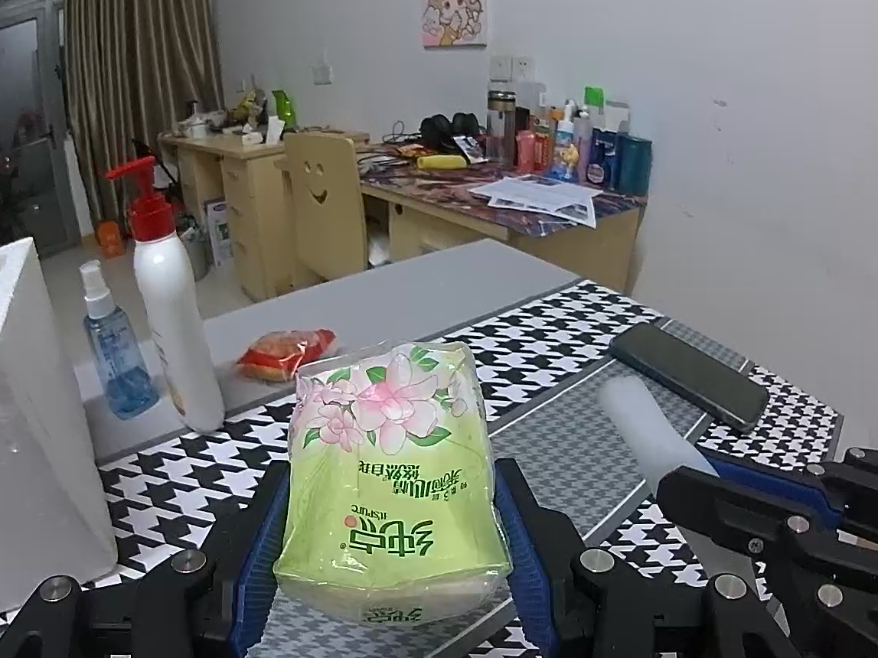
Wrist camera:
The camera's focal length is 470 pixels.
Planning a pinch grasp on the green tissue pack seen at x=393, y=535: how wide is it? Use centimeters. Tell me briefly.
5.1 centimeters or so.
What's the range from the camera to the green tissue pack seen at x=393, y=535? Use centimeters. Tell me briefly.
About 10.0 centimeters from the camera.
